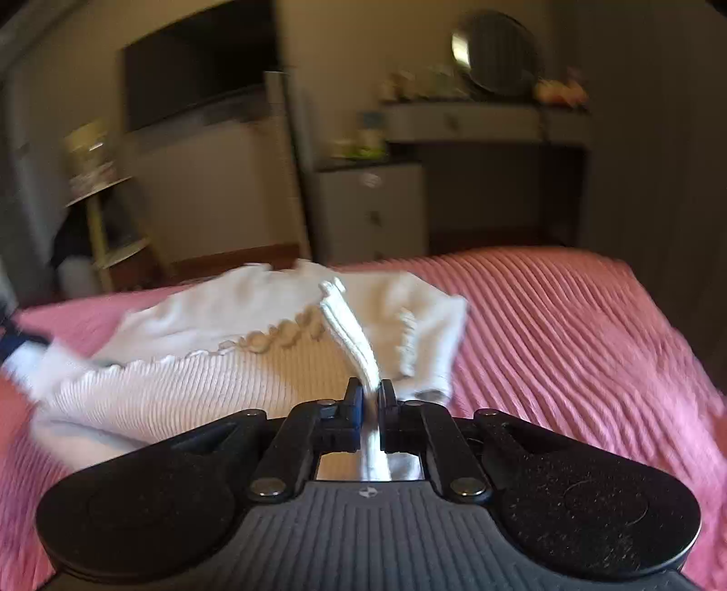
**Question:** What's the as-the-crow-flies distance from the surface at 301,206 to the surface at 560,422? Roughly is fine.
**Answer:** About 1.4 m

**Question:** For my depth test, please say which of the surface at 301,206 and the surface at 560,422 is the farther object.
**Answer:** The surface at 301,206

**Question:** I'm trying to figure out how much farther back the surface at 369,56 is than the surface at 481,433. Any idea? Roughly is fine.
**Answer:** About 1.2 m

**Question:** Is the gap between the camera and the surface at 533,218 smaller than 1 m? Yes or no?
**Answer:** No

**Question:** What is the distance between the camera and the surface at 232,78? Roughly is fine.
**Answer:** About 1.3 m

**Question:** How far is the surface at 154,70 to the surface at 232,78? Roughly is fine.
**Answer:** About 0.5 m

